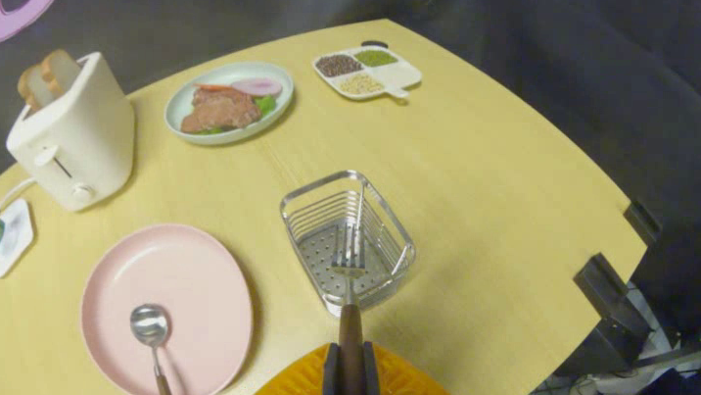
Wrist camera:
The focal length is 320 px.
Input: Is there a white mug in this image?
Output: No
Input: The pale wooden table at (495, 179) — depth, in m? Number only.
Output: 0.395
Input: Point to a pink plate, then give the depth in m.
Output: (183, 276), 0.288m
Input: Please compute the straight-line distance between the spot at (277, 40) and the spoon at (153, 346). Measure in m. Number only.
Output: 0.685
